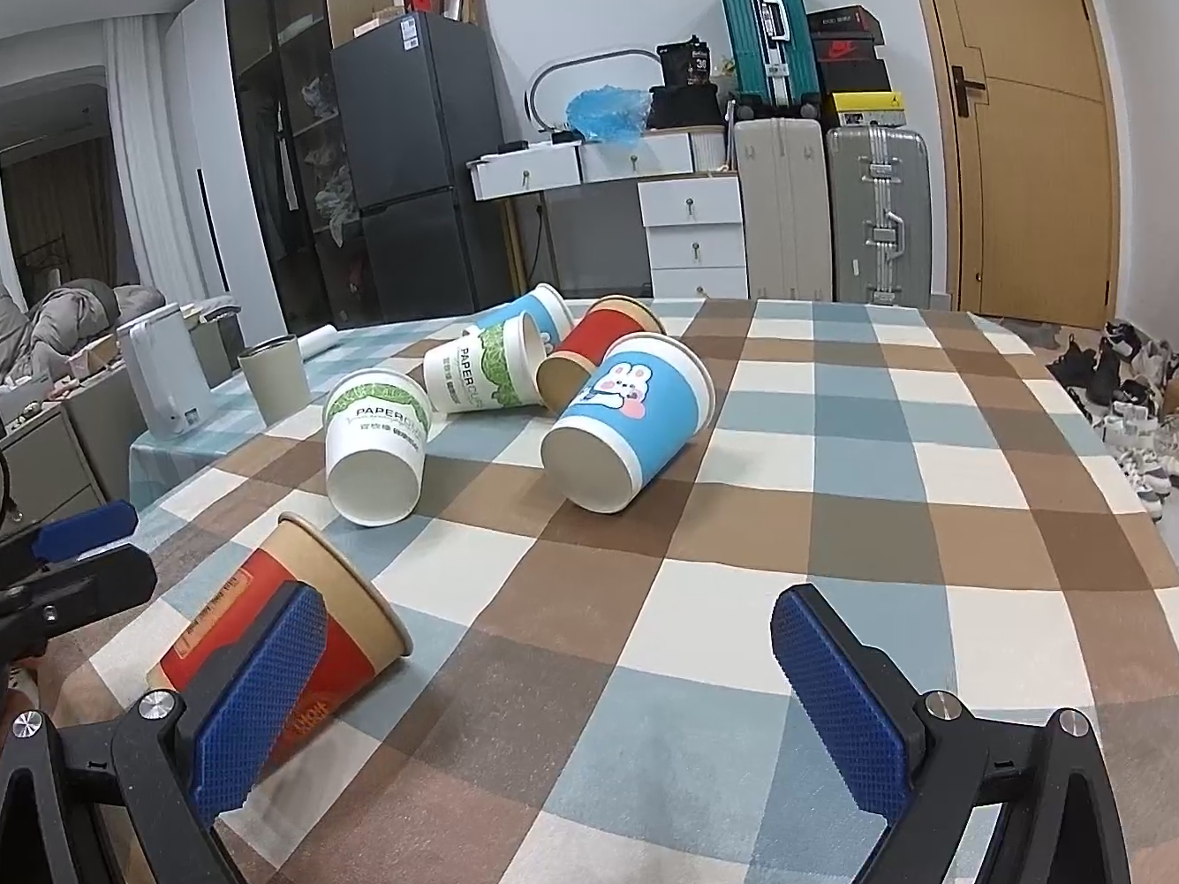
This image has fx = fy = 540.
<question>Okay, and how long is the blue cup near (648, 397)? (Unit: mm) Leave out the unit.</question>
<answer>108</answer>
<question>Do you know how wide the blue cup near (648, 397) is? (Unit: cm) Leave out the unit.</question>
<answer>6</answer>
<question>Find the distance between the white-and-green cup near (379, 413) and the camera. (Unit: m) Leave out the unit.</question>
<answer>0.30</answer>
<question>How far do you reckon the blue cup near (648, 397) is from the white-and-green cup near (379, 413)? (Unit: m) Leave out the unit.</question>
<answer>0.15</answer>
